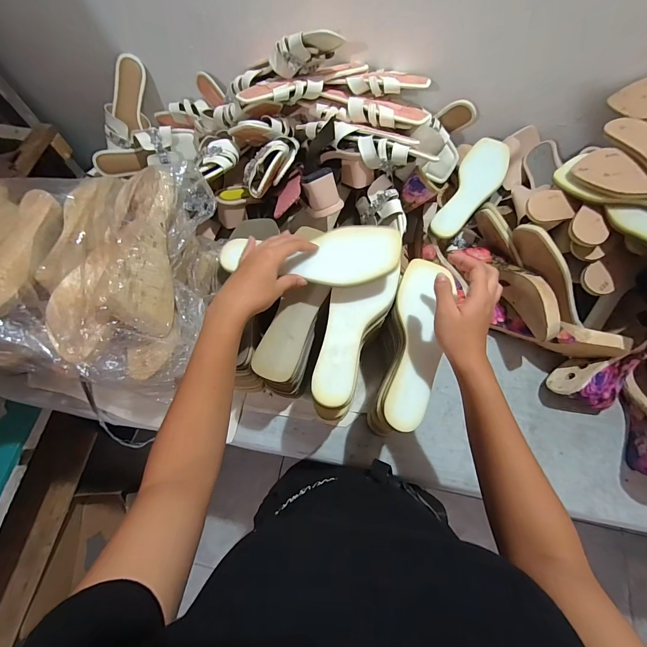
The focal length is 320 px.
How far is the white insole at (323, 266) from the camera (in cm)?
43.6
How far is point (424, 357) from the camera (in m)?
0.424
